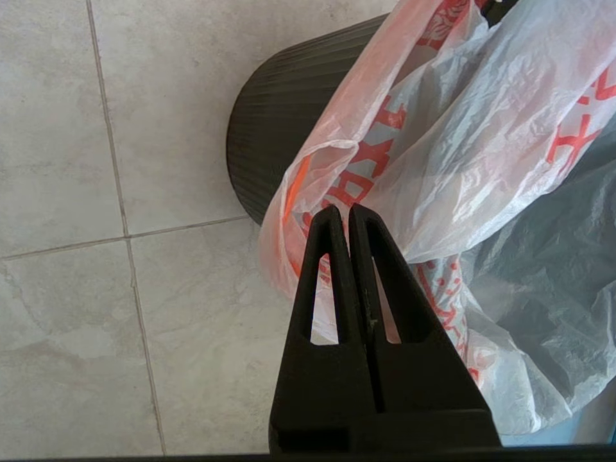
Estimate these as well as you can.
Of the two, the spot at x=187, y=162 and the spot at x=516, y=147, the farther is the spot at x=187, y=162.
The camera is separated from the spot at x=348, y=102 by fifteen centimetres.
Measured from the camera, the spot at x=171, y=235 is thirty-eight centimetres away.
